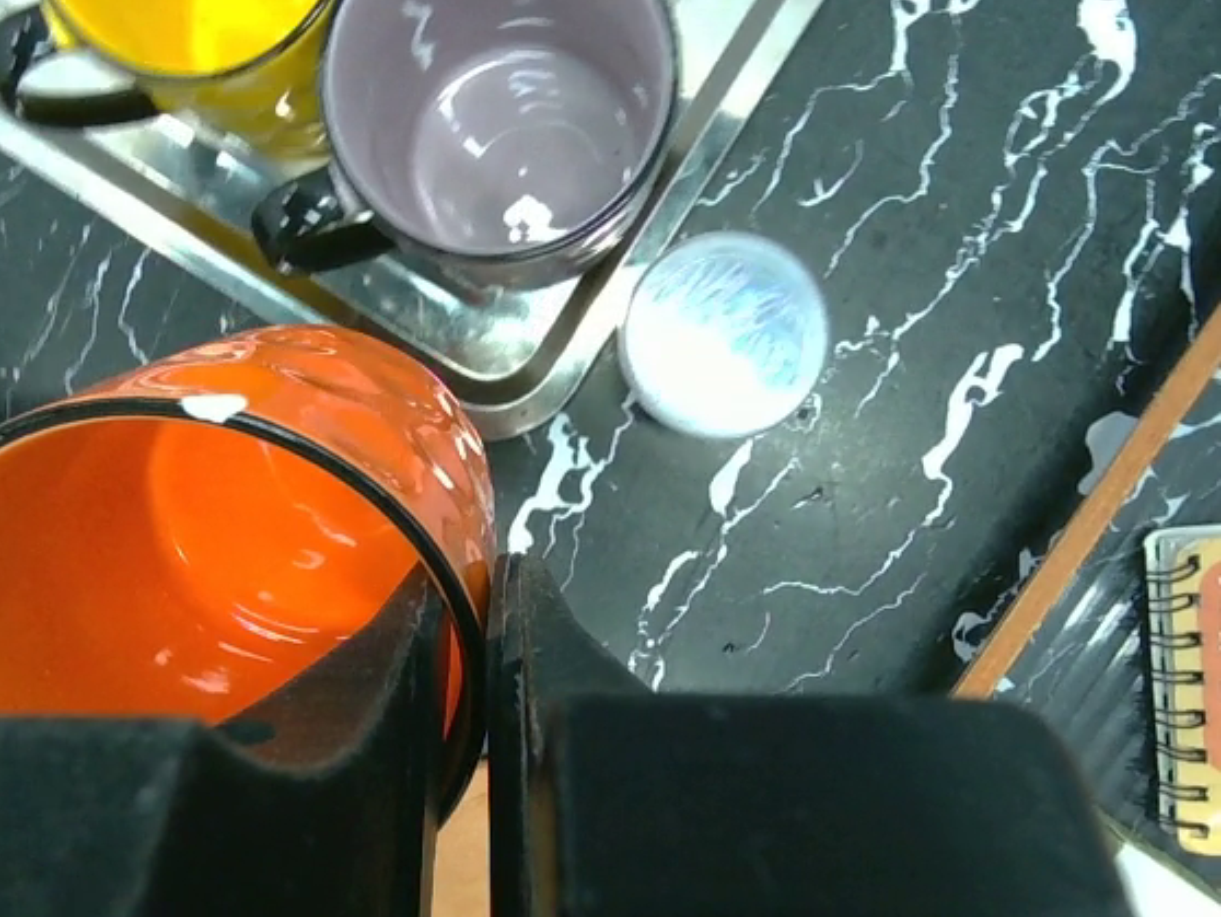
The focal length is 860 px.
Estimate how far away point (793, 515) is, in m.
0.300
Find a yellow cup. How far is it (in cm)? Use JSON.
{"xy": [211, 25], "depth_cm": 28.9}
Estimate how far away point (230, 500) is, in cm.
17.6
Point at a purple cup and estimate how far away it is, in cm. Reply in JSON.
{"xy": [499, 71], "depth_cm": 27.6}
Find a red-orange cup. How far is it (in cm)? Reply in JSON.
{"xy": [158, 541], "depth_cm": 17.3}
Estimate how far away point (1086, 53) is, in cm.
27.7
